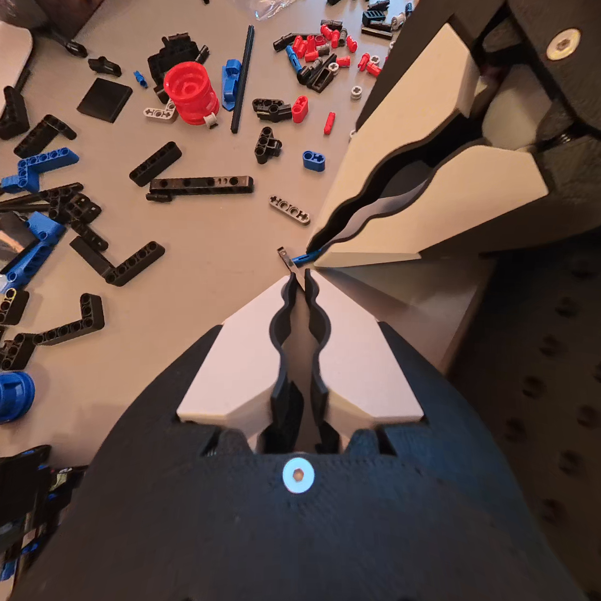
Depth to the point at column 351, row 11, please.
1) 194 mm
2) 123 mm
1
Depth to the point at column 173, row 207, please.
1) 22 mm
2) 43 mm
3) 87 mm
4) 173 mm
4
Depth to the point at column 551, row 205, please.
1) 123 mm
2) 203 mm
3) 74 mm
3
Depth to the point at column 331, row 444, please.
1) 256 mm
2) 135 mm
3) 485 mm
2
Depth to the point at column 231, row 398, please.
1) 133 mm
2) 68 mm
2
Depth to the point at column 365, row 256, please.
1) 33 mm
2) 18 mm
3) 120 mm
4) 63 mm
3
